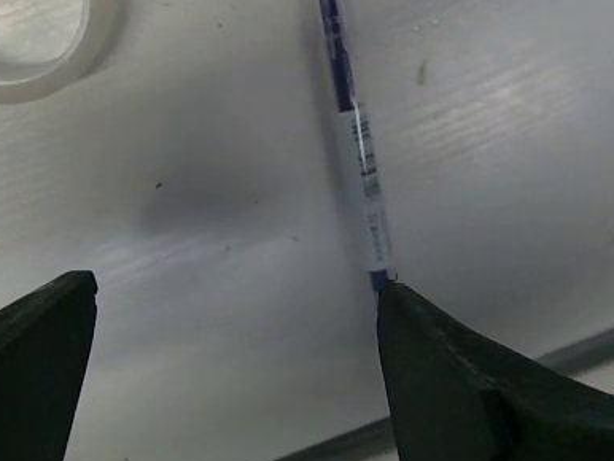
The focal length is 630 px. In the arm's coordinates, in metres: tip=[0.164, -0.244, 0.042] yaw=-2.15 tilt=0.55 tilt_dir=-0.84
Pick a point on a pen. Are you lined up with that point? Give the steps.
Pen: pixel (355, 129)
Where the gripper would land: (219, 240)
Gap right in the image ≈ 0.038 m
Gap up in the image ≈ 0.032 m
Image right, in the arm's axes = (cos(yaw), sin(yaw)) = (cos(-2.15), sin(-2.15)) = (-0.547, -0.837)
Image up, in the arm's axes = (-sin(yaw), cos(yaw)) = (0.837, -0.547)
Move = gap right * image right + gap up * image up = 0.038 * (-0.547, -0.837) + 0.032 * (0.837, -0.547) = (0.006, -0.049) m
Target = tip + move = (0.164, -0.244) + (0.006, -0.049) = (0.170, -0.293) m
Length of the move = sqrt(0.006^2 + (-0.049)^2) = 0.049 m
Lined up (within 0.02 m)? 0.049 >= 0.02, so no
